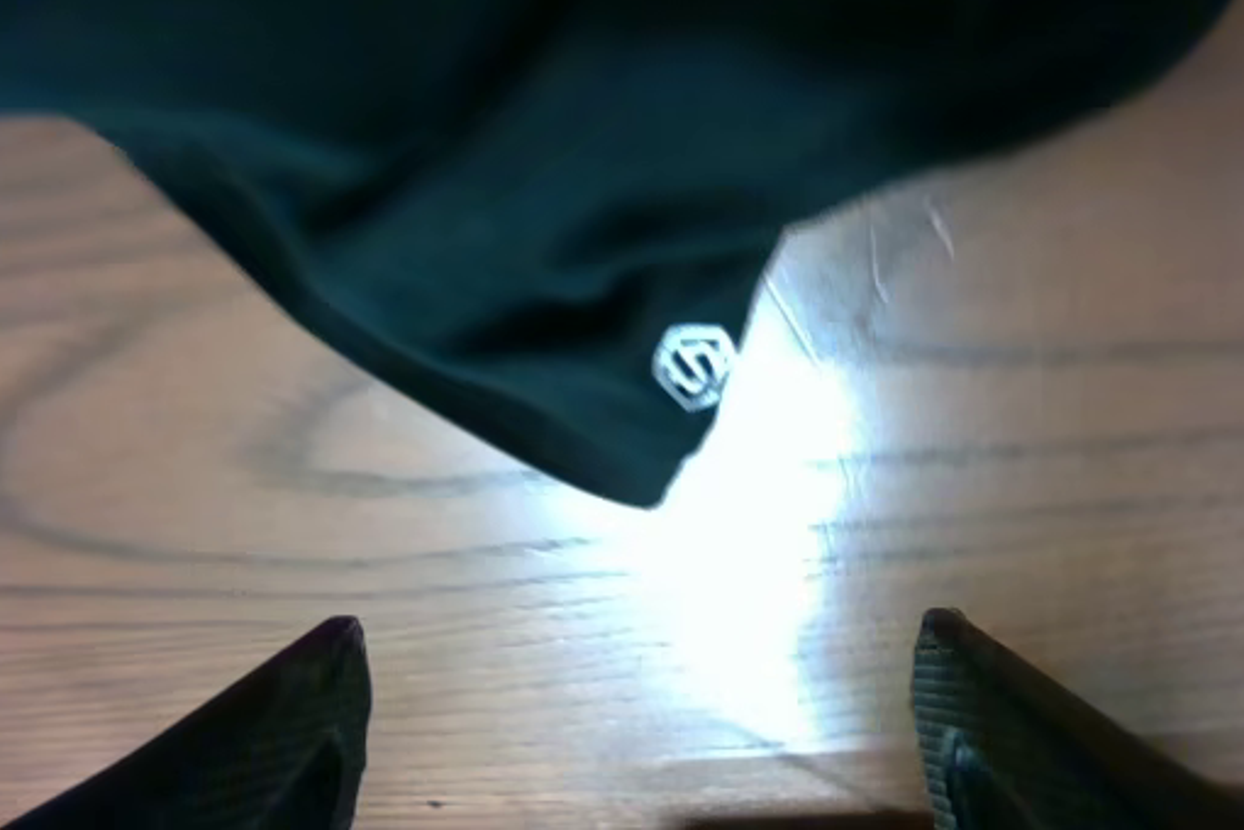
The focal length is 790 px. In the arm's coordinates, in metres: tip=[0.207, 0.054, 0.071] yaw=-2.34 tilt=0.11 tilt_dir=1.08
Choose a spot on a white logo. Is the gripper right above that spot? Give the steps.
White logo: pixel (693, 362)
Going straight down, the gripper lands at: (674, 403)
Offset right in the image ≈ 0.004 m
Offset up in the image ≈ 0.008 m
Image right, in the arm's axes = (cos(yaw), sin(yaw)) = (cos(-2.34), sin(-2.34)) = (-0.696, -0.718)
Image up, in the arm's axes = (-sin(yaw), cos(yaw)) = (0.718, -0.696)
Move = offset right × image right + offset up × image up = 0.004 × (-0.696, -0.718) + 0.008 × (0.718, -0.696) = (0.003, -0.008) m
New position = tip + move = (0.207, 0.054) + (0.003, -0.008) = (0.210, 0.046) m
Length of the move = √(0.003² + (-0.008)²) = 0.009 m
Lined up (within 0.02 m)? 0.009 < 0.02, so yes
